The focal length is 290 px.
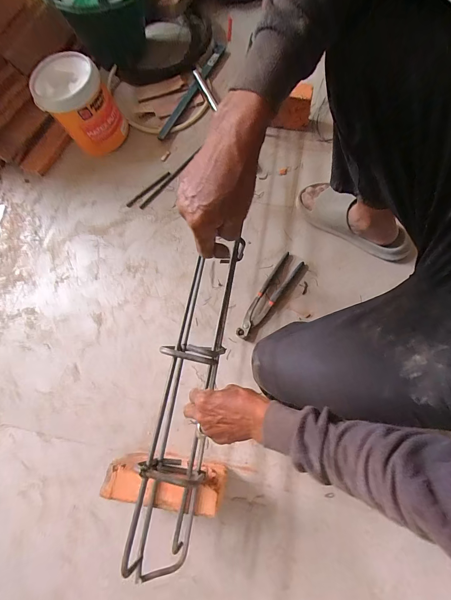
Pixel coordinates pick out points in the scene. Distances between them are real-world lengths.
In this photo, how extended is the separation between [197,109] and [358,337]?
0.756 m

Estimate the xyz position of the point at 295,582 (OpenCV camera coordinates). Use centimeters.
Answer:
(12.3, 48.0, 51.4)

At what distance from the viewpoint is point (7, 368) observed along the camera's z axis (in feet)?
2.216

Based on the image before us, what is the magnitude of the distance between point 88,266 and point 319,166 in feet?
2.036

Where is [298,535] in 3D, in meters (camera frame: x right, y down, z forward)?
(0.133, 0.416, 0.528)

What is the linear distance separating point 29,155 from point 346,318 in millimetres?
878

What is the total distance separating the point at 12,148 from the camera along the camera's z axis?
2.533 feet

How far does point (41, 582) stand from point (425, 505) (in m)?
0.667

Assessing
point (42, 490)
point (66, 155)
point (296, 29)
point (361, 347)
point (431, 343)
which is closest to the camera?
point (296, 29)

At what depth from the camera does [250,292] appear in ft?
2.188

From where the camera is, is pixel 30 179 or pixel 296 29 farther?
pixel 30 179

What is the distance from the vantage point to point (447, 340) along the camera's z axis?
32.6cm

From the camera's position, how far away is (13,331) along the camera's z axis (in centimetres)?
69.7

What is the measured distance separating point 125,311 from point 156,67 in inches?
28.39

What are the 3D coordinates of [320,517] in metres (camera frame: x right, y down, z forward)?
(0.175, 0.388, 0.528)

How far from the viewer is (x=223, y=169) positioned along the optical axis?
265 mm

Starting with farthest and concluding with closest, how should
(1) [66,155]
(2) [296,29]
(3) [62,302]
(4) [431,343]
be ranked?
1. (1) [66,155]
2. (3) [62,302]
3. (4) [431,343]
4. (2) [296,29]

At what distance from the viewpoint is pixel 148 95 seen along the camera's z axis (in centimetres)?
80.1

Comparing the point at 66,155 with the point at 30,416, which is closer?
the point at 30,416

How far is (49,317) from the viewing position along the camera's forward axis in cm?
69.5

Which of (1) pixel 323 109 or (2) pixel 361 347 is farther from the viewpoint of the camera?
(1) pixel 323 109

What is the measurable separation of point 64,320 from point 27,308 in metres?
0.096

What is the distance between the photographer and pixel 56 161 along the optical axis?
2.590 ft
